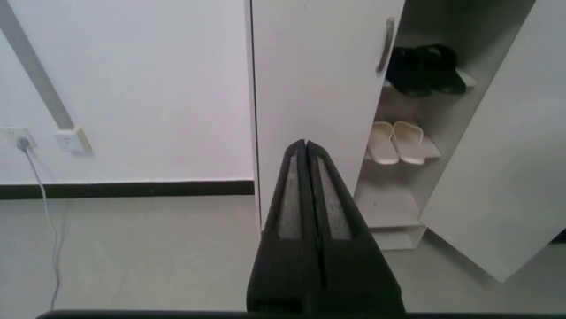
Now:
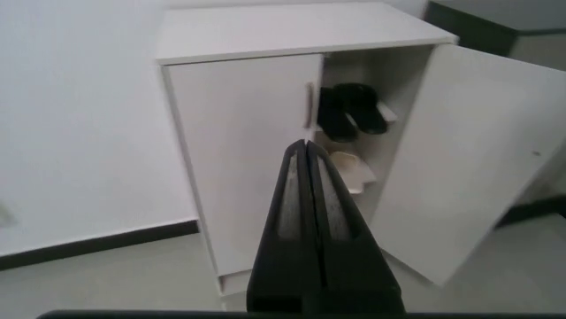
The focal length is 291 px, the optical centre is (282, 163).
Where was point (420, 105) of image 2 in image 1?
[509, 63]
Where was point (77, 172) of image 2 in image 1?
[150, 112]
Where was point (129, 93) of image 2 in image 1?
[207, 37]
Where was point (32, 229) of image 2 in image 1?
[104, 164]
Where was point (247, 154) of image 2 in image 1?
[315, 92]
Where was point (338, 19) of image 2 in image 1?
out of view
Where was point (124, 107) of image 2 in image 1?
[200, 51]
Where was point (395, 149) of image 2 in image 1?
[469, 118]
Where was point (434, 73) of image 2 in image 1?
[534, 23]
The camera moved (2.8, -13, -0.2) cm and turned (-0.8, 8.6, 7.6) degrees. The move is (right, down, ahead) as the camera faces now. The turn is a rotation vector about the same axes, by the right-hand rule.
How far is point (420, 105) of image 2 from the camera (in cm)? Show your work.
Same point in image 1: (509, 63)
Lens distortion: small
With the camera's turn undone = (509, 63) rotated by (0.8, -8.6, -7.6) degrees = (433, 44)
Parallax in y = 44 - 105 = -61 px
Pixels from centre = 44 - 163 = -119 px
Depth = (focal length * move down - pixels from centre * move ahead) / parallax = (291 * (-13) - (-119) * (-0.2)) / (-61) = (-3783 - 23.8) / (-61) = -3806.8 / (-61) = 62.4 cm
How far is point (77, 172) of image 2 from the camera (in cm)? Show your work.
Same point in image 1: (150, 112)
Lens distortion: small
With the camera's turn undone = (150, 112) rotated by (0.8, -8.6, -7.6) degrees = (86, 126)
Parallax in y = 126 - 172 = -46 px
Pixels from centre = 126 - 163 = -37 px
Depth = (focal length * move down - pixels from centre * move ahead) / parallax = (291 * (-13) - (-37) * (-0.2)) / (-46) = (-3783 - 7.4) / (-46) = -3790.4 / (-46) = 82.4 cm
